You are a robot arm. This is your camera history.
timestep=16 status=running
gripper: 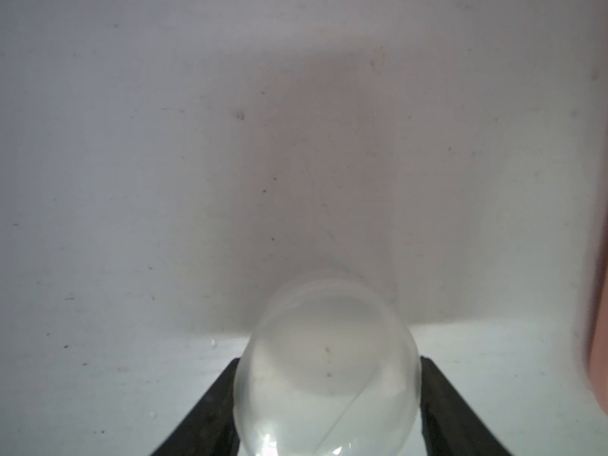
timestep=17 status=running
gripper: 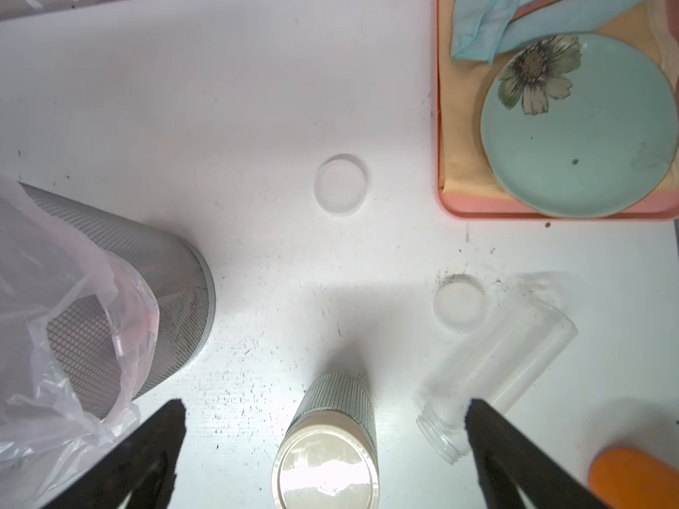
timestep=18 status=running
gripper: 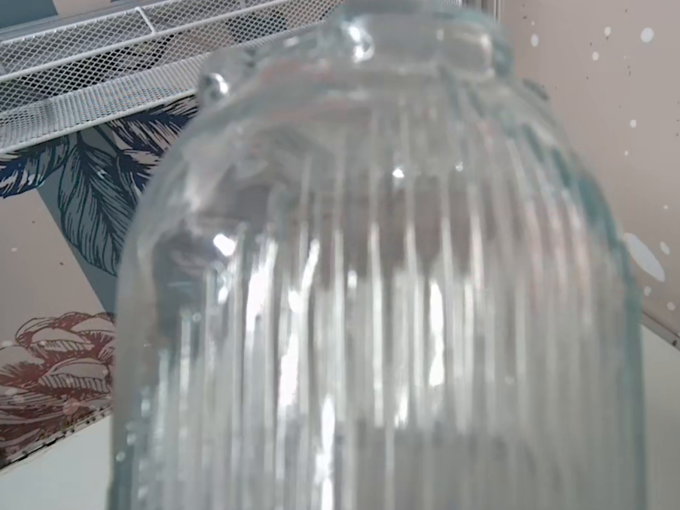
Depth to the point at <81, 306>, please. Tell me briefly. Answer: The point at <81, 306> sits about 61.0 cm away.
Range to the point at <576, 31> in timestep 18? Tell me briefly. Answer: It's roughly 55.1 cm from the lens.
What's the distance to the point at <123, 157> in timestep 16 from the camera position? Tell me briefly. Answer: Roughly 10.0 cm from the viewpoint.
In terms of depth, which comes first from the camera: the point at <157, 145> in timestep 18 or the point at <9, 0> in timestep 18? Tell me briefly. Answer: It's the point at <9, 0> in timestep 18.
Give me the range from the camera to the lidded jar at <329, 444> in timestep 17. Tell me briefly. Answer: 21.1 cm.
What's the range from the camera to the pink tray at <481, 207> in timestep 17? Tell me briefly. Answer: Its depth is about 35.1 cm.
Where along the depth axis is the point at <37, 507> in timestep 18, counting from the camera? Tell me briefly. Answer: It's roughly 54.0 cm from the lens.
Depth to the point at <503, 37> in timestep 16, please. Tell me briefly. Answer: Its depth is about 8.8 cm.
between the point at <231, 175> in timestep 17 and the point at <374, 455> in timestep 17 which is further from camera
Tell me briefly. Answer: The point at <231, 175> in timestep 17, I'd say.
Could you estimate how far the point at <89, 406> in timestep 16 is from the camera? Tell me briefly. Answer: 11.8 cm.
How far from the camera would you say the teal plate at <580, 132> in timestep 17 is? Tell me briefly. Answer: Looks like 34.0 cm.
